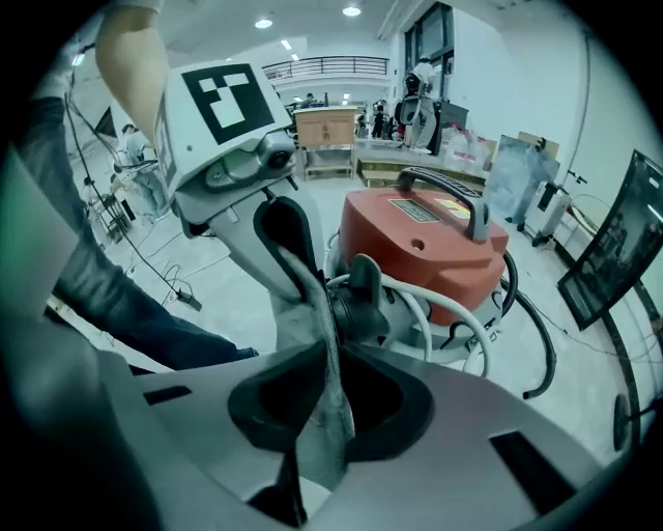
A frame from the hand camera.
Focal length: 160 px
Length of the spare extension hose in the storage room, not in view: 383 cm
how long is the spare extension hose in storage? 383 cm
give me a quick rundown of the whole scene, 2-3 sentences Wide fisheye view of a bright, white-walled indoor space, with grey gripper parts in the foreground and a second device carrying a black-and-white square marker. Next to it is a red machine with a carry handle and attached hoses, and someone in jeans stands on the left. Further back there's a wooden cabinet, a few other people, cables on the floor and a dark panel leaning on the right.
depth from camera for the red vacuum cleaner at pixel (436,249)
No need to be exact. 12 cm
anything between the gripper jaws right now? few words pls Looks like a long grey strip, possibly fabric
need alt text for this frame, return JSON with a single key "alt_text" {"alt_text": "Fisheye view from a gripper in a bright indoor workspace, with a red machine with a handle and hoses, a device carrying a black-and-white marker, and people in the background."}
